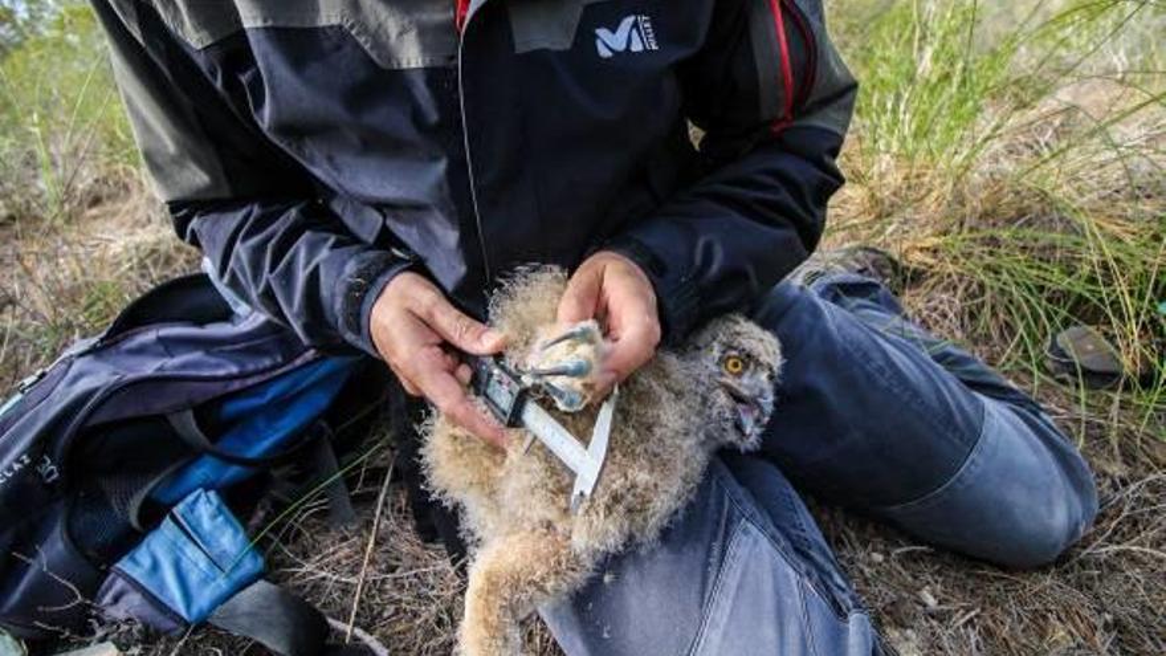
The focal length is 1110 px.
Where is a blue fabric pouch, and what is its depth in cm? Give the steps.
Location: (183, 567)
Endpoints: (110, 615), (241, 528)
Size in the image = √((241 − 110)² + (615 − 528)²) = 157 px
Actual size ≈ 14.0 cm
Distance = focal length × actual size / size in the image = 1110 × 14.0 / 157 = 99.0 cm
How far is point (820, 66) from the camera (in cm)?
89.0
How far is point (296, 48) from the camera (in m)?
0.821
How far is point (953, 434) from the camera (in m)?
0.979
